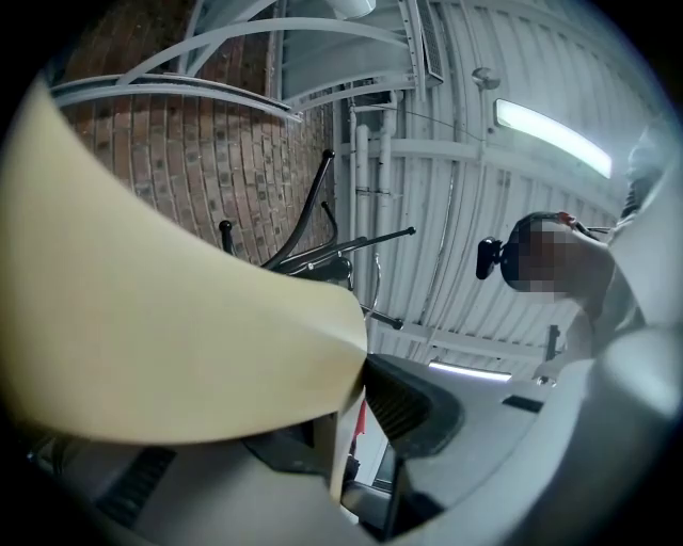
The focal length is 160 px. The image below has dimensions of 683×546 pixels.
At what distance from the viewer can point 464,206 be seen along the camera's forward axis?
1.170 meters

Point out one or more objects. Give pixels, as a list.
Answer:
- hanger (160,321)

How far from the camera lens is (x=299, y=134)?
29.45 inches

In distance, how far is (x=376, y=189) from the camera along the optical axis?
136.4 cm

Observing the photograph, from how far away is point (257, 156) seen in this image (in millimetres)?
577

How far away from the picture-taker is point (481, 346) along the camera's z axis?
4.935ft

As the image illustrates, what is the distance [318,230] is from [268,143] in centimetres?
66.6

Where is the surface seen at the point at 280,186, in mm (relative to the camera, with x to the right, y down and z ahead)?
(-331, -471, 746)

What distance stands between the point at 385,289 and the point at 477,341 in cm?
135.1

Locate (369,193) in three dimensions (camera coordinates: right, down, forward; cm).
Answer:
(20.6, -64.8, 117.3)

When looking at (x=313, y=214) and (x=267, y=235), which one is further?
(x=313, y=214)

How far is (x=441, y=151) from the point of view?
930 mm

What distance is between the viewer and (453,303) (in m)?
1.584

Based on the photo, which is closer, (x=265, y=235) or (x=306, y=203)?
(x=306, y=203)

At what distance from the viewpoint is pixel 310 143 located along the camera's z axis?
848 mm

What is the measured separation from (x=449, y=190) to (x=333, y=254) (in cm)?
147.7

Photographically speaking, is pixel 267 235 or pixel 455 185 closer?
pixel 267 235

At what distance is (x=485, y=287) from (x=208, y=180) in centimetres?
221.1
